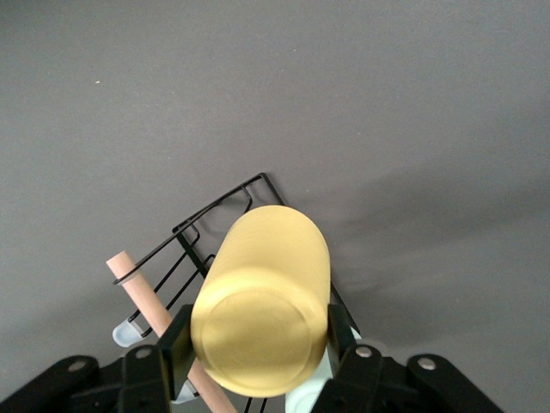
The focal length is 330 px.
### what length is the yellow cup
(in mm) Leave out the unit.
106

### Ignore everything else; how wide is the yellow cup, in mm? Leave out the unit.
53

